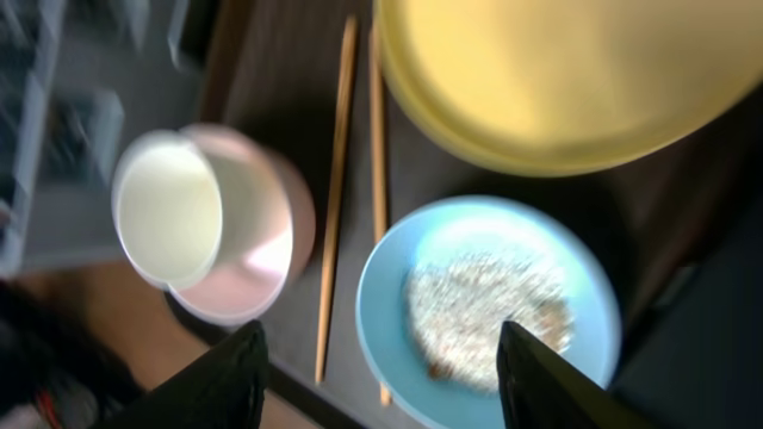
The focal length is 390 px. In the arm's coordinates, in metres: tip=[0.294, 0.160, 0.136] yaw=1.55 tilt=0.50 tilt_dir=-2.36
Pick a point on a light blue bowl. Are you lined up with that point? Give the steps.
Light blue bowl: pixel (465, 221)
Spot straight below the gripper: (465, 254)
Offset right in the picture ≈ 0.001 m
Offset up in the picture ≈ 0.020 m
Picture right, in the arm's axes = (cos(yaw), sin(yaw)) = (cos(1.55), sin(1.55)) = (0.021, 1.000)
Picture up, in the arm's axes = (-sin(yaw), cos(yaw)) = (-1.000, 0.021)
Move = offset right * picture right + offset up * picture up = 0.001 * (0.021, 1.000) + 0.020 * (-1.000, 0.021) = (-0.020, 0.001) m
New position = tip + move = (0.294, 0.160) + (-0.020, 0.001) = (0.274, 0.161) m
Distance to move = sqrt((-0.020)^2 + 0.001^2) = 0.02002 m
Lined up (within 0.02 m)? 0.02002 >= 0.02, so no
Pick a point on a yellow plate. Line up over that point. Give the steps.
Yellow plate: pixel (552, 87)
Spot straight below the gripper: (465, 254)
Offset right in the picture ≈ 0.042 m
Offset up in the picture ≈ 0.091 m
Picture right, in the arm's axes = (cos(yaw), sin(yaw)) = (cos(1.55), sin(1.55)) = (0.021, 1.000)
Picture up, in the arm's axes = (-sin(yaw), cos(yaw)) = (-1.000, 0.021)
Move = offset right * picture right + offset up * picture up = 0.042 * (0.021, 1.000) + 0.091 * (-1.000, 0.021) = (-0.090, 0.044) m
New position = tip + move = (0.294, 0.160) + (-0.090, 0.044) = (0.204, 0.204) m
Distance to move = sqrt((-0.090)^2 + 0.044^2) = 0.100 m
Already lined up (within 0.02 m)? 0.100 >= 0.02, so no
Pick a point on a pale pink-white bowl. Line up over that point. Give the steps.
Pale pink-white bowl: pixel (231, 297)
Spot straight below the gripper: (465, 254)
Offset right in the picture ≈ -0.133 m
Offset up in the picture ≈ -0.030 m
Picture right, in the arm's axes = (cos(yaw), sin(yaw)) = (cos(1.55), sin(1.55)) = (0.021, 1.000)
Picture up, in the arm's axes = (-sin(yaw), cos(yaw)) = (-1.000, 0.021)
Move = offset right * picture right + offset up * picture up = -0.133 * (0.021, 1.000) + (-0.030) * (-1.000, 0.021) = (0.027, -0.134) m
New position = tip + move = (0.294, 0.160) + (0.027, -0.134) = (0.321, 0.026) m
Distance to move = sqrt(0.027^2 + (-0.134)^2) = 0.137 m
Already lined up (within 0.02 m)? 0.137 >= 0.02, so no
